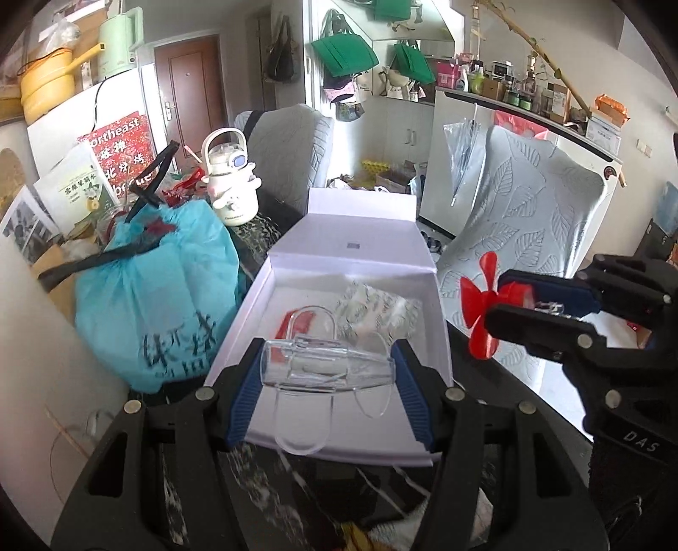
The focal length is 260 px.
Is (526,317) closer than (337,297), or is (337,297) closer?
(526,317)

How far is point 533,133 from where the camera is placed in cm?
87.4

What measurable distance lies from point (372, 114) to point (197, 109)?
8.539 feet

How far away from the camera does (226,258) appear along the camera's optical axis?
0.274 metres

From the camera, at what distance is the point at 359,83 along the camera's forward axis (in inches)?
63.73

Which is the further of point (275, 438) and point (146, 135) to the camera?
point (146, 135)

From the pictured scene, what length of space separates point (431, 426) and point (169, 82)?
4039 millimetres

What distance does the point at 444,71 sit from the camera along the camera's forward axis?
1.132m

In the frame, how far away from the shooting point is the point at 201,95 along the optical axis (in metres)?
2.713

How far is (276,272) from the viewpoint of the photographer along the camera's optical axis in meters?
0.362

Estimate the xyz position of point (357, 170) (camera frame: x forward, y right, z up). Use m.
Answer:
(2.246, 0.244, 0.928)

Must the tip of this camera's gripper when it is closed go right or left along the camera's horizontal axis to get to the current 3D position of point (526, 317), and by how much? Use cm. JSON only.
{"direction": "right", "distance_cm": 7.9}

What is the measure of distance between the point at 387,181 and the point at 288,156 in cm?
153.7

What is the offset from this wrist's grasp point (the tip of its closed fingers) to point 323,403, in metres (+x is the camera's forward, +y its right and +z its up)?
(0.117, -0.007, -0.103)

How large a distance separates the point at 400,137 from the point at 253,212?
193.7 cm

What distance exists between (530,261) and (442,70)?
131.1 cm

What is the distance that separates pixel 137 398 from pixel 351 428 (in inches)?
10.52

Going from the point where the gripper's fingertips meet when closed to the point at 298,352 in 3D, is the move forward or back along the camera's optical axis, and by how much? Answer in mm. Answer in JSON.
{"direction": "back", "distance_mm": 29}

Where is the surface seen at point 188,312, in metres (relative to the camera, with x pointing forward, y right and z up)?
(0.202, -0.125, -0.035)

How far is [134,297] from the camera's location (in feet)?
0.582

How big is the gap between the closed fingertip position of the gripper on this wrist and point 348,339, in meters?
0.166

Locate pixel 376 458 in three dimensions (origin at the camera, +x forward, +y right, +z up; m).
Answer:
(0.181, 0.039, -0.162)

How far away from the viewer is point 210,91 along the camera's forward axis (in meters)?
2.761

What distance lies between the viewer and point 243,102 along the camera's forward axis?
2696mm

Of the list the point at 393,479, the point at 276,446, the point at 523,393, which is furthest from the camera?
the point at 523,393

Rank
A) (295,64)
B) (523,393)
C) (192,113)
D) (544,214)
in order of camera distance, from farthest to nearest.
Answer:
(192,113), (295,64), (544,214), (523,393)

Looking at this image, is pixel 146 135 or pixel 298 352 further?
pixel 146 135
